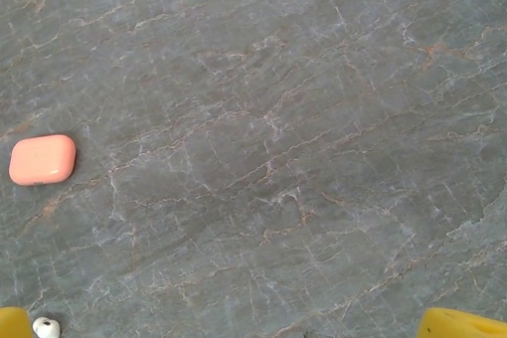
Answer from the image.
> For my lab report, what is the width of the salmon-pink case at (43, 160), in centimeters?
approx. 6.0 cm
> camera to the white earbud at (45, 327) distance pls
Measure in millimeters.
approx. 290 mm
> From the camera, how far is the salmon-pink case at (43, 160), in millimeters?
approx. 340 mm
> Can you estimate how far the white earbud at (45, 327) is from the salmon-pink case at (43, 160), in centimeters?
approx. 13.9 cm
